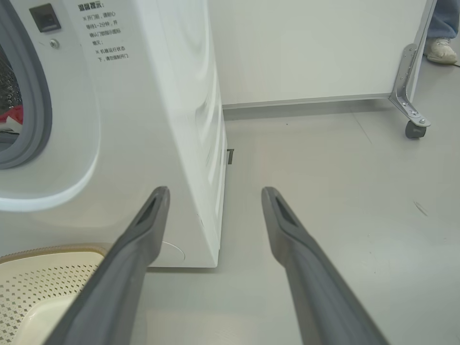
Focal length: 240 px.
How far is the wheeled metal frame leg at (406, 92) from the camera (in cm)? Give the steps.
Physical span ≈ 24.2 cm
Edges: (401, 57), (414, 138)
Span in the image = √((414 - 401)² + (138 - 57)²) = 82 px
Depth = focal length · physical span / span in the image = 240 · 24.2 / 82 = 70.8 cm
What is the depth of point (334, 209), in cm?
56.4
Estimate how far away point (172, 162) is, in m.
0.290
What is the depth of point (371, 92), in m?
0.766
